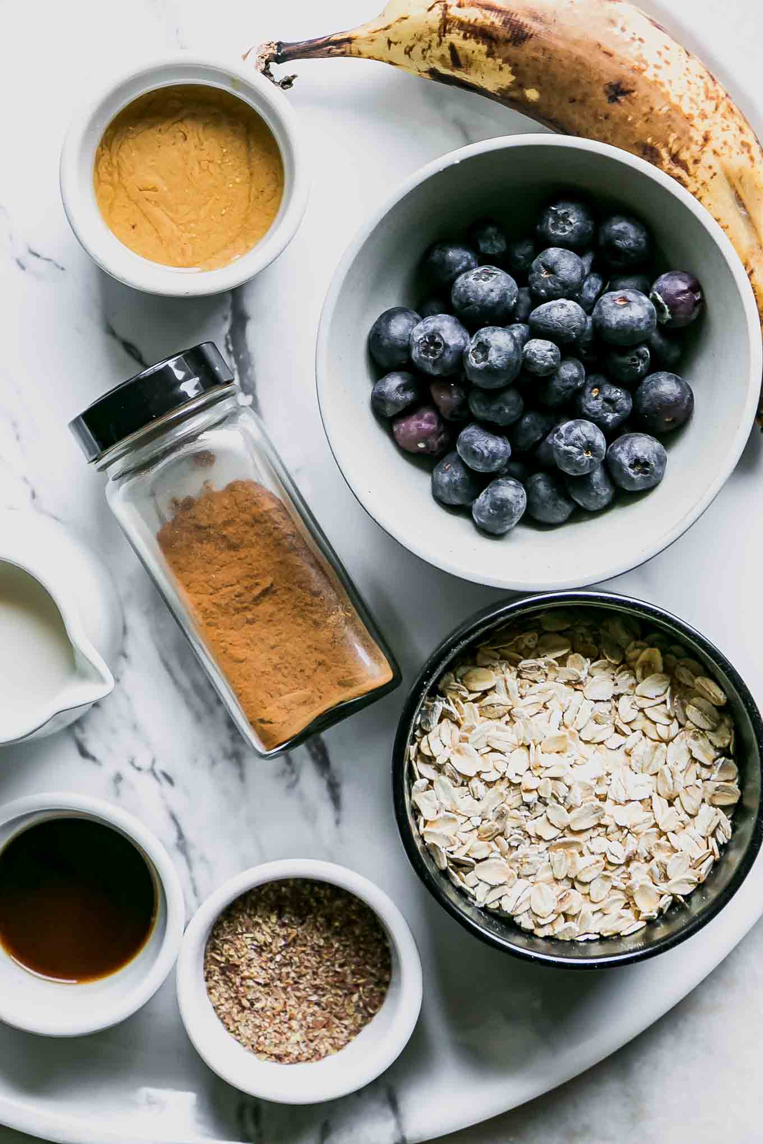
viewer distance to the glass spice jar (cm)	39.8
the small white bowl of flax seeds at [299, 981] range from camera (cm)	42.3
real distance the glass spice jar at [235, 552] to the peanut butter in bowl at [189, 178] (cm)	10.3
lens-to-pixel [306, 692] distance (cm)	39.9
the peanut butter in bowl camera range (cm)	39.9
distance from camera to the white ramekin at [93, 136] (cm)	39.4
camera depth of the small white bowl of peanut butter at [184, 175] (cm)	39.9
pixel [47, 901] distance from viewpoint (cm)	42.6
